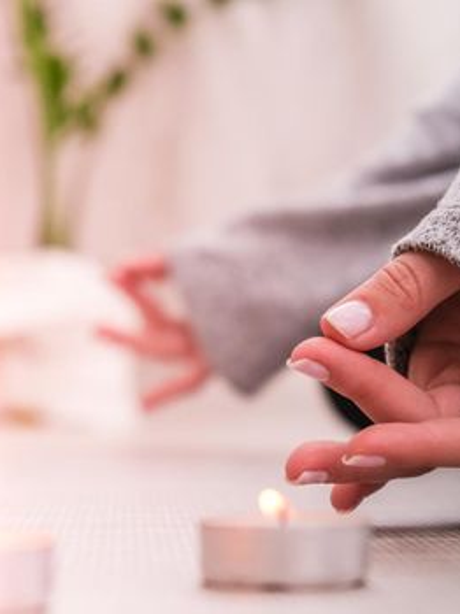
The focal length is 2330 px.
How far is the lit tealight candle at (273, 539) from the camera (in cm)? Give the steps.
Opposite edges: (198, 539), (370, 539)
Actual size ~ 4.0 cm
Apparent size = 370 - 198 = 172 px
Depth = focal length * actual size / apparent size = 2330 * 4.0 / 172 = 54.2 cm
